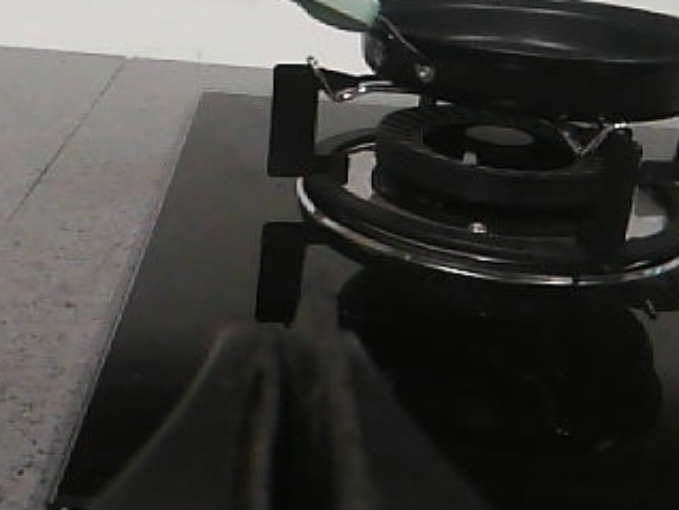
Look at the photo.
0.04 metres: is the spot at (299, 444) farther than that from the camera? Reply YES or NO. YES
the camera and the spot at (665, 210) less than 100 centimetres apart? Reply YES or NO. YES
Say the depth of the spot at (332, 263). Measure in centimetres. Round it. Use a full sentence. Along the camera's viewing axis, the spot at (332, 263) is 41 centimetres out.
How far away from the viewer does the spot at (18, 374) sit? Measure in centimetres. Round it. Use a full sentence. Measured from the camera, the spot at (18, 374) is 32 centimetres away.
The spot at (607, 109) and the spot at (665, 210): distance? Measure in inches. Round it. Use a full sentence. The real-world distance between the spot at (607, 109) and the spot at (665, 210) is approximately 4 inches.
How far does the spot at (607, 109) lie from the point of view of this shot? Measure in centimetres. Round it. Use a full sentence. The estimated depth of the spot at (607, 109) from the camera is 39 centimetres.
